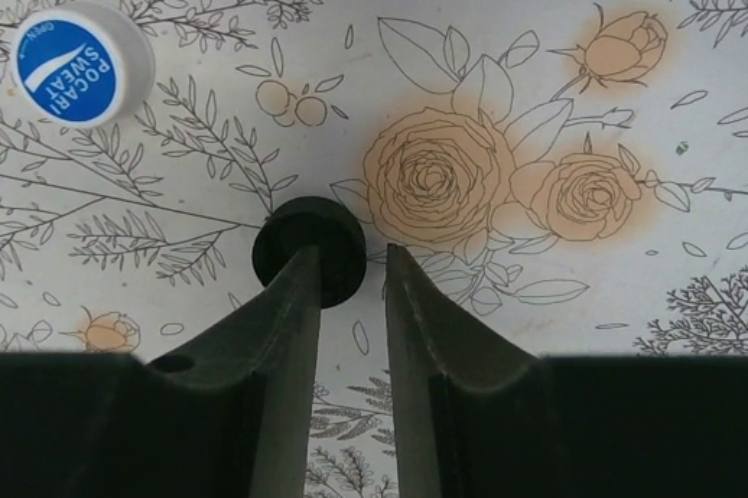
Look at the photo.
Q: how wide would u say the blue Pocari Sweat label is
Answer in cm.
A: Looks like 2.5 cm.
Q: Say the depth of the blue Pocari Sweat label. Answer in cm.
A: Maybe 13.3 cm.
